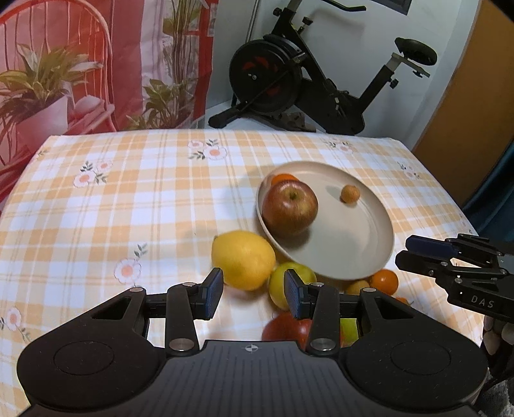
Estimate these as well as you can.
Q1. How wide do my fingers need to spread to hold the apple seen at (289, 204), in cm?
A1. 6.3 cm

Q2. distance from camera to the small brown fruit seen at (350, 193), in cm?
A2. 33.2 cm

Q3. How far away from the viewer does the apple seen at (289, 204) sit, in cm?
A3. 24.8 cm

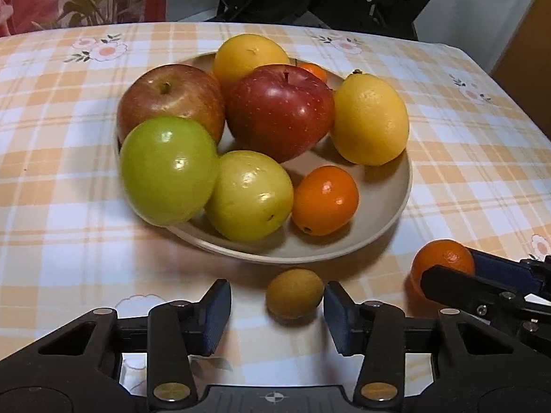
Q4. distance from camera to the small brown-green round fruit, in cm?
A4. 16.3 cm

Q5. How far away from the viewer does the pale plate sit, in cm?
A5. 23.0 cm

